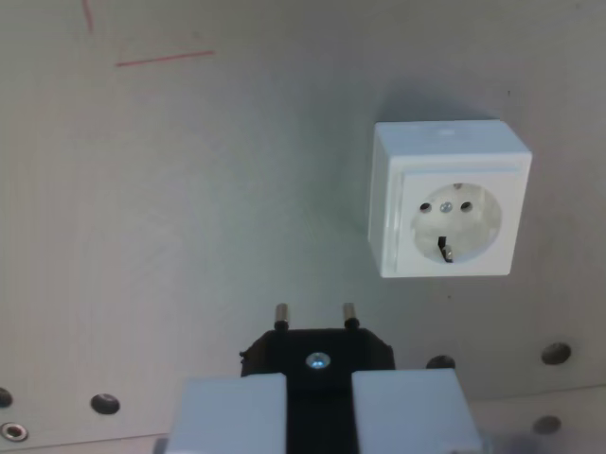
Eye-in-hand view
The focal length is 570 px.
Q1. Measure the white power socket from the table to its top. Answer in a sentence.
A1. It's 52 mm tall.

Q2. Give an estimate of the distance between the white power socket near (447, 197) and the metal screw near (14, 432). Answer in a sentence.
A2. It's about 312 mm.

